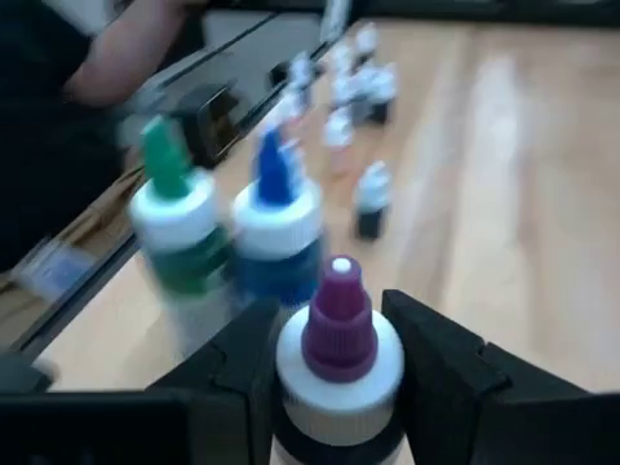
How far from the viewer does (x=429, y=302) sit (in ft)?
0.737

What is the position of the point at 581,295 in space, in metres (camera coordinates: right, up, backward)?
(0.144, -0.033, -0.227)

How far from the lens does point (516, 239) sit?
0.260m

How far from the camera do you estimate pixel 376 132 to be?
36.8cm

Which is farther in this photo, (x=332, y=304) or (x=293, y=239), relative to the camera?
(x=293, y=239)

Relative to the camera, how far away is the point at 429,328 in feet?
0.264

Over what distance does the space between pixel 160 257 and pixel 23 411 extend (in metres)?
0.116

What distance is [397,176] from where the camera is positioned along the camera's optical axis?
12.46 inches

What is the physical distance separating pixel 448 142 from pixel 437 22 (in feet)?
1.144

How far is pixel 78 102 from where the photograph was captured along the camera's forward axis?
2.178 ft

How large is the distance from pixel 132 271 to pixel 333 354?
20.5cm

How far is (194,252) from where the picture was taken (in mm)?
146

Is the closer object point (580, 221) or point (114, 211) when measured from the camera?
point (580, 221)

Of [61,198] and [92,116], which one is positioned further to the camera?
[92,116]

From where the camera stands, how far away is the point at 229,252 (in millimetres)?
155

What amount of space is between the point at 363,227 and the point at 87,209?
1.580ft

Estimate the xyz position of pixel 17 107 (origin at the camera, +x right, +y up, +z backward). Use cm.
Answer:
(-37.8, 16.1, -52.2)
